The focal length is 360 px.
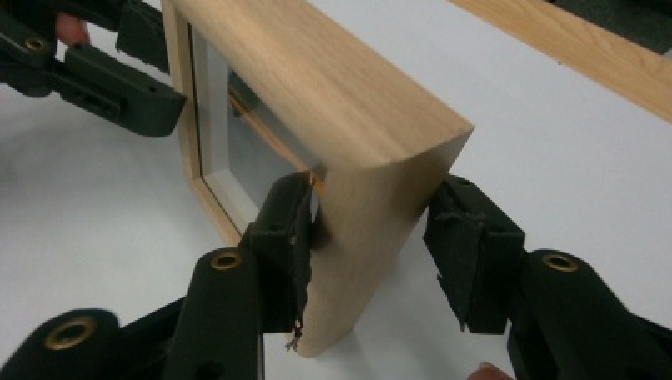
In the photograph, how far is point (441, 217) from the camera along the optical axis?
90 mm

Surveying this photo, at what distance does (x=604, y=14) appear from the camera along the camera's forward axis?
1311 mm

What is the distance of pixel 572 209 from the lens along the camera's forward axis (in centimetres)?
19.9

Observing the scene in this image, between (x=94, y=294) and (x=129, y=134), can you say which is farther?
(x=129, y=134)

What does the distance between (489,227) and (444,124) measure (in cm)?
2.4

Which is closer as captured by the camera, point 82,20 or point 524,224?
point 82,20

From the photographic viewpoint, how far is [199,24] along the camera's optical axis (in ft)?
0.364

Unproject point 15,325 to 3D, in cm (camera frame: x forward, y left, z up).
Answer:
(17.4, 15.4, -6.6)

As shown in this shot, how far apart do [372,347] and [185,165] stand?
0.131 m

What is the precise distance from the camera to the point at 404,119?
0.077m

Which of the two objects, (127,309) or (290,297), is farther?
(127,309)

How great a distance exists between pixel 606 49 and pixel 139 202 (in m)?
0.374

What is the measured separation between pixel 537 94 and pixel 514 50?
0.154ft

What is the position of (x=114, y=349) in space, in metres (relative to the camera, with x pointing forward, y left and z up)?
(0.056, 0.034, -0.025)

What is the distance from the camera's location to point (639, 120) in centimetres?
23.2

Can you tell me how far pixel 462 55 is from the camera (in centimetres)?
27.1

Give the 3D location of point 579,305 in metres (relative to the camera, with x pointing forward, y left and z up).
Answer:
(0.058, -0.039, -0.018)

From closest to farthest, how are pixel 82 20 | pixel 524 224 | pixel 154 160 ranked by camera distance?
pixel 82 20, pixel 524 224, pixel 154 160

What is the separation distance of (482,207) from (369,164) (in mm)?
31

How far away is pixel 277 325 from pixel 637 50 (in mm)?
372

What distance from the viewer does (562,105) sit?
0.240 metres

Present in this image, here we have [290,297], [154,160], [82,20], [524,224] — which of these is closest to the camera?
[290,297]

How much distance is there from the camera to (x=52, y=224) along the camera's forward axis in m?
0.203
